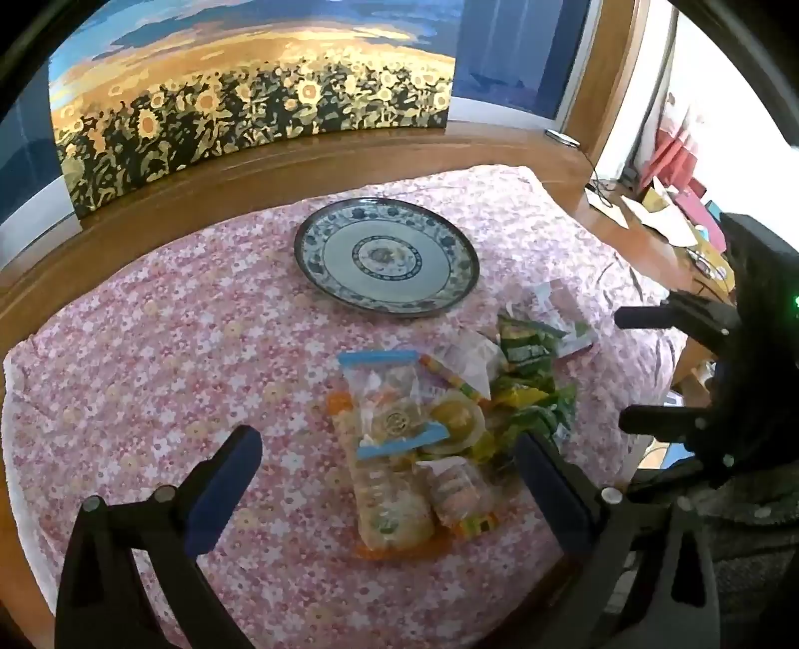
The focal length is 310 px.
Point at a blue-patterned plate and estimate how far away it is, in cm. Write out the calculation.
Pixel: (387, 255)
Edges: (295, 237), (479, 274)
Span in pixels = √((479 - 295)² + (274 - 237)²) = 188 px
Physical span ≈ 17.7 cm
Depth = focal length · physical span / span in pixels = 310 · 17.7 / 188 = 29.2 cm
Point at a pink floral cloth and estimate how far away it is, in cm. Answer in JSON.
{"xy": [212, 334], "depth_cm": 21.2}
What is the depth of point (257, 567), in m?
0.123
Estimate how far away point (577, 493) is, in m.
0.065
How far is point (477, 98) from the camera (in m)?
0.418
